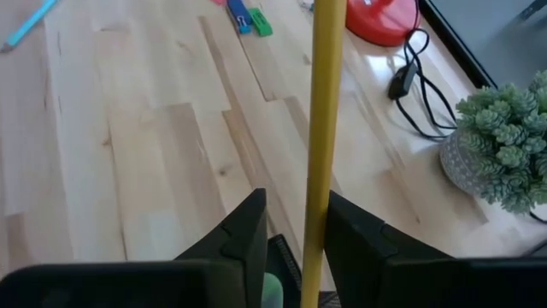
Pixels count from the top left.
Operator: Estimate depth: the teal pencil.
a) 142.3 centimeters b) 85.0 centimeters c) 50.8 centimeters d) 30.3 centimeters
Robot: d
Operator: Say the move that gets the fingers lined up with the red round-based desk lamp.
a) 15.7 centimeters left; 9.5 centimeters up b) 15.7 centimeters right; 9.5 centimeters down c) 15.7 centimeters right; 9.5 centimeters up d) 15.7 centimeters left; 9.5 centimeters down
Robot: c
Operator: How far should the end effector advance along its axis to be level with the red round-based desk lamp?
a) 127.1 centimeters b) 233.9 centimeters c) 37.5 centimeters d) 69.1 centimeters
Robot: c
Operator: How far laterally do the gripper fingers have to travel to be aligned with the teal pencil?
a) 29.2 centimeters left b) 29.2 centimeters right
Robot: a
